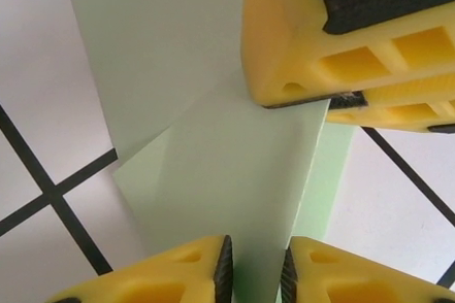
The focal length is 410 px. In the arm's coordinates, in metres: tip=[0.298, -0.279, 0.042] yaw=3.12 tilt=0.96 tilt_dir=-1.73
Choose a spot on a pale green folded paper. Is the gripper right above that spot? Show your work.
Pale green folded paper: at (170, 11)
Going straight down, the gripper lands at: (234, 270)
Gap right in the image ~ -0.027 m
Gap up in the image ~ 0.089 m
Image right, in the arm's axes = (cos(yaw), sin(yaw)) = (cos(3.12), sin(3.12)) = (-1.000, 0.022)
Image up, in the arm's axes = (-sin(yaw), cos(yaw)) = (-0.022, -1.000)
Move = gap right * image right + gap up * image up = -0.027 * (-1.000, 0.022) + 0.089 * (-0.022, -1.000) = (0.025, -0.090) m
Target = tip + move = (0.298, -0.279) + (0.025, -0.090) = (0.323, -0.369) m
Length of the move = sqrt(0.025**2 + (-0.090)**2) = 0.093 m
Lined up (within 0.02 m)? 0.093 >= 0.02, so no
